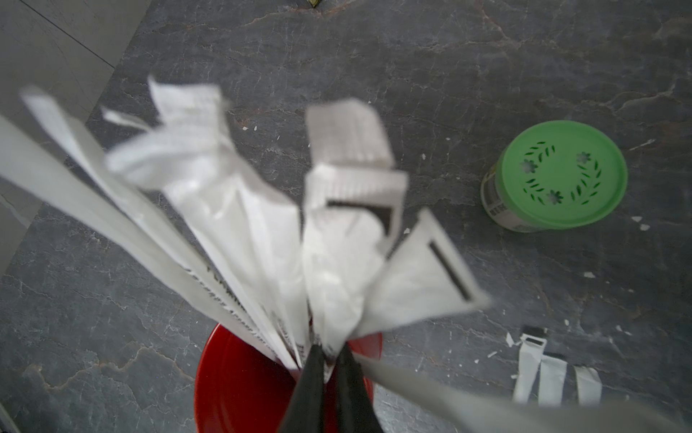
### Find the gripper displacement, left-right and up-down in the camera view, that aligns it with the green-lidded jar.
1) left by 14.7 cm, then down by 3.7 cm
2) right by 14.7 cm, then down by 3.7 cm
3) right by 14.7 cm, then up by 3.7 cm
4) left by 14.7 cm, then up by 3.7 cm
3

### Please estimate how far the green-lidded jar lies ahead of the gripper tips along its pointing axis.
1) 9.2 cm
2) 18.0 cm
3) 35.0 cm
1

